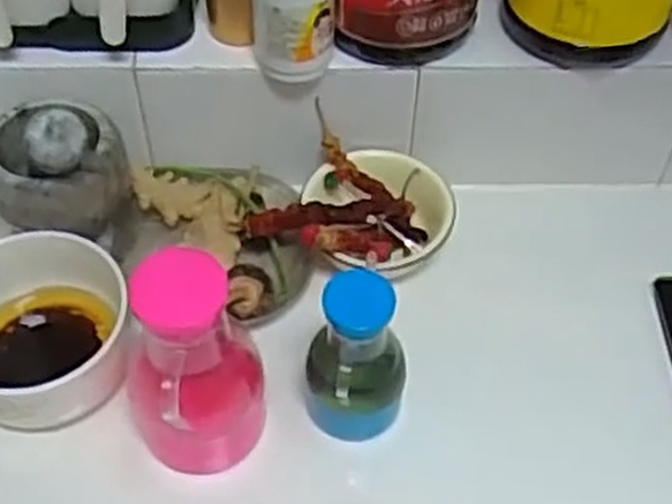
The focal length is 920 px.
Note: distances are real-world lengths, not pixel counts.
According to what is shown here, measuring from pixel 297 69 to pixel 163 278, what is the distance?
208mm

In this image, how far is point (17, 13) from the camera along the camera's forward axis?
615 mm

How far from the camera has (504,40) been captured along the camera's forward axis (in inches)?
26.15

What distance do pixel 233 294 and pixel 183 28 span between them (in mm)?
193

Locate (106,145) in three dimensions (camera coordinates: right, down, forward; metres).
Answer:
(-0.157, -0.072, 0.625)

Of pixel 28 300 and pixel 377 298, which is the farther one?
pixel 28 300

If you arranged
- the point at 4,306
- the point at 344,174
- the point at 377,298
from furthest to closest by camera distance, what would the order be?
the point at 344,174
the point at 4,306
the point at 377,298

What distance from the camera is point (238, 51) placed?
658 millimetres

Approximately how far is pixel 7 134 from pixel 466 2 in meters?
0.33

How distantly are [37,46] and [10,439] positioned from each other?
0.926ft

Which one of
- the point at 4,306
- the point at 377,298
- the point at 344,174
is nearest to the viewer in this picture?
the point at 377,298

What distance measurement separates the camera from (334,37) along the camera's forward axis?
0.63 meters

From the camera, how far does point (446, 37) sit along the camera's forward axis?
634 millimetres

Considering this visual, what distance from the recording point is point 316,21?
0.60m

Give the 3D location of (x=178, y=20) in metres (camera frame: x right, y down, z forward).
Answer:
(-0.112, -0.164, 0.648)

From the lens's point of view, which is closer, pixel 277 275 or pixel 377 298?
pixel 377 298

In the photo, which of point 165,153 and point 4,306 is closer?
point 4,306

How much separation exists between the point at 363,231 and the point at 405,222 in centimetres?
3.4

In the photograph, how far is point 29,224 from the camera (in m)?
0.61

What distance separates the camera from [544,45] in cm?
65.5

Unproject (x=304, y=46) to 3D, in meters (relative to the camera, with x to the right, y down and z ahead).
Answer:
(-0.021, -0.135, 0.607)

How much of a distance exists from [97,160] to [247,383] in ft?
0.60

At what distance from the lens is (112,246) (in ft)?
2.19
